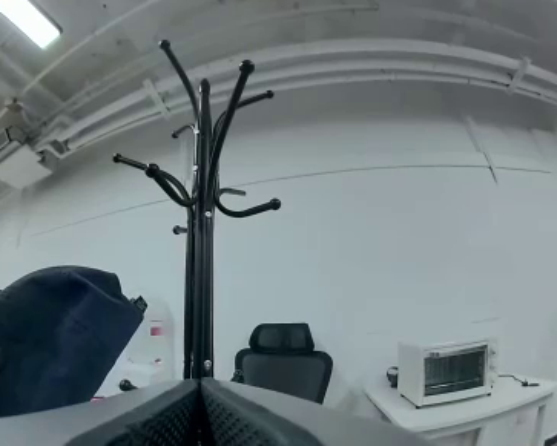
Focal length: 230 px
### Which has the larger depth value, point x=352, y=189 or point x=367, y=339? Use a full sentence.
Comparing point x=352, y=189 with point x=367, y=339, the object at greater depth is point x=352, y=189.

### Work out which of point x=284, y=305 and point x=281, y=374 is closer to the camera. Use a full sentence.
Comparing how far point x=284, y=305 and point x=281, y=374 are from the camera, the nearer is point x=281, y=374.

### camera to point x=89, y=196 distance pls
(in feet) Use a full sentence.
The distance from the camera to point x=89, y=196 is 6.7 feet.

### Depth to point x=80, y=187, please. (in feet) Use a full sentence.
By my estimate, point x=80, y=187 is 6.9 feet from the camera.

### the depth at point x=168, y=304? (in feet) Use a full sentence.
Point x=168, y=304 sits 4.9 feet from the camera.

